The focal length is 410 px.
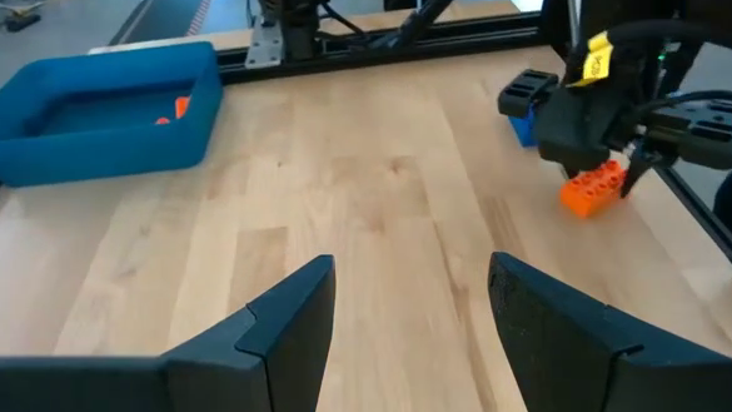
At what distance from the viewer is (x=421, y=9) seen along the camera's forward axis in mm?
545

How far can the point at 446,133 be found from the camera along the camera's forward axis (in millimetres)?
468

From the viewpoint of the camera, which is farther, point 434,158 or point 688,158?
point 434,158

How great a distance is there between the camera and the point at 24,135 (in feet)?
1.69

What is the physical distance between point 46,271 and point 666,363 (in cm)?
47.7

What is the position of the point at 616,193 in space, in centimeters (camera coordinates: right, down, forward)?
(23.3, -1.2, 37.1)

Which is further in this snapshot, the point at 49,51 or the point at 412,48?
the point at 49,51

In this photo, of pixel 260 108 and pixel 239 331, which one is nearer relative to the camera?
pixel 239 331

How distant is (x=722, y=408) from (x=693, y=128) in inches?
11.54

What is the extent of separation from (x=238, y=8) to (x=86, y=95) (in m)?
2.74

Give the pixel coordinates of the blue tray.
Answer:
[96,143]

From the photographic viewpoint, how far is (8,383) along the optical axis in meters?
0.04

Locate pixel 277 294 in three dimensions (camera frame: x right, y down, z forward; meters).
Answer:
(-0.018, 0.018, 0.081)

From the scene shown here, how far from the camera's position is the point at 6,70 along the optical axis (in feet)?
8.53

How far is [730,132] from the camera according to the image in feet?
0.82

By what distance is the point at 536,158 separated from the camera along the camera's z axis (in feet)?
1.40

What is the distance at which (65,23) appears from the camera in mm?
3037

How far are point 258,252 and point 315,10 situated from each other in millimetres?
356
